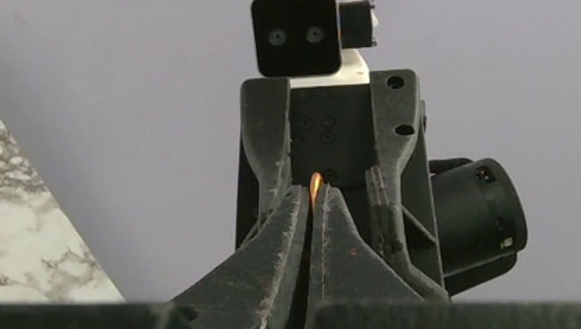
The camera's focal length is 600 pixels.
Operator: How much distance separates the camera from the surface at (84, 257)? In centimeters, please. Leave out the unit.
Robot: 75.3
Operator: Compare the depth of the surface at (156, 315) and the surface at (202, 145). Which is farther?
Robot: surface at (202, 145)
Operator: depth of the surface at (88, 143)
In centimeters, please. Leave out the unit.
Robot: 78.9
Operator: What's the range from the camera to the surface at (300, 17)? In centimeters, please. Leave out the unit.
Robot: 28.2
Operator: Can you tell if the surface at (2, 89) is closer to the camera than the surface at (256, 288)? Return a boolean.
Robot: False
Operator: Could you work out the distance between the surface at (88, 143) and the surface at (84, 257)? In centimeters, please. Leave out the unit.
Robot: 14.3
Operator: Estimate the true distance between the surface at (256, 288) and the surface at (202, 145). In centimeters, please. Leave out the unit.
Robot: 69.7
